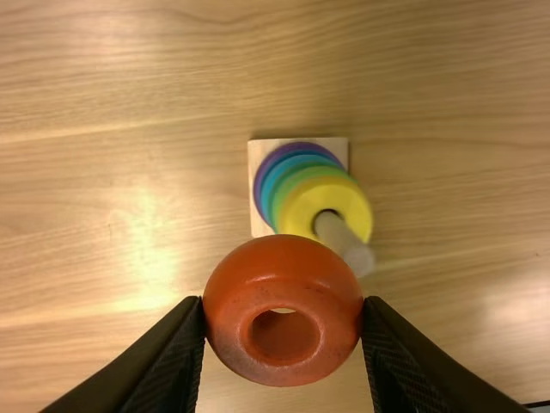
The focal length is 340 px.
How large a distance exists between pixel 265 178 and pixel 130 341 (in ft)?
0.71

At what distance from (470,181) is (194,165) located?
0.26m

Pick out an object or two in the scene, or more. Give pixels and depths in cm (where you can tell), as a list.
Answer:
- orange ring (228, 284)
- peg (345, 245): 13.3 cm

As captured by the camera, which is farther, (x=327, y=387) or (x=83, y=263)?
(x=327, y=387)

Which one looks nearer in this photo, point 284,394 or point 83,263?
point 83,263

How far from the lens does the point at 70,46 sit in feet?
0.89

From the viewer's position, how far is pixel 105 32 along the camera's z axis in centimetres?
27.1

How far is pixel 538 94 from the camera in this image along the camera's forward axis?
0.31 meters

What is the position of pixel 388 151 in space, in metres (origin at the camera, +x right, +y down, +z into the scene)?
(0.101, -0.048, 0.306)

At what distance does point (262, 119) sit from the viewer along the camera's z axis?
0.961 feet

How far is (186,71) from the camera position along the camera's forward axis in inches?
11.06

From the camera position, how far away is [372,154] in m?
0.31

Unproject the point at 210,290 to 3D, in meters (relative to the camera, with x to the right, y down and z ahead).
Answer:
(-0.018, 0.023, 0.090)

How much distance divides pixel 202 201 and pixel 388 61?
20.5 centimetres

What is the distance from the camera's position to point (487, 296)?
34.3 centimetres

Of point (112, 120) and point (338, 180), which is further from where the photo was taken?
point (112, 120)

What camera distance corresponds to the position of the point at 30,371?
0.32m

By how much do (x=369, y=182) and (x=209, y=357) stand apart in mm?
232
